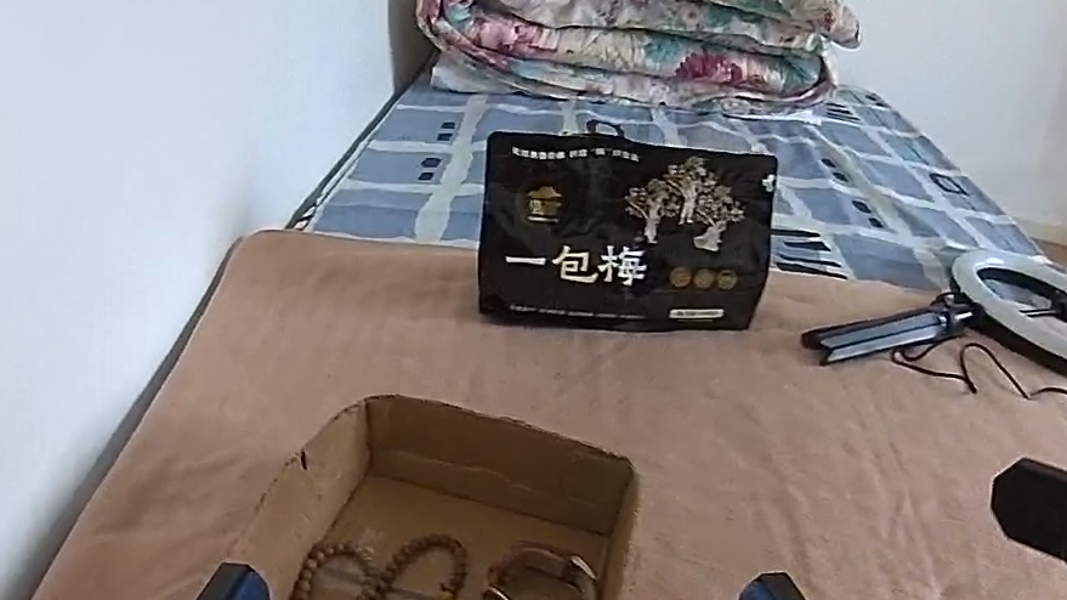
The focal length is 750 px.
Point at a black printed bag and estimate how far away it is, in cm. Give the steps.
Pixel: (628, 242)
Edge pixels: (616, 329), (634, 142)
Size in pixels = √((634 - 616)² + (329 - 142)²) = 188 px
Actual size ≈ 15.0 cm
Distance from the camera = focal length × actual size / size in pixels = 750 × 15.0 / 188 = 59.8 cm
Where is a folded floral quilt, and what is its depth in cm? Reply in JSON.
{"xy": [634, 11], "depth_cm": 109.9}
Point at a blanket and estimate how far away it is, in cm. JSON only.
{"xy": [798, 516], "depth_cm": 44.7}
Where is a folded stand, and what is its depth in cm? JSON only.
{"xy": [890, 333], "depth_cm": 59.9}
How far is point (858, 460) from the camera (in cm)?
49.0
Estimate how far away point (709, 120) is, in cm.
114.7
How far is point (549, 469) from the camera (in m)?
0.417
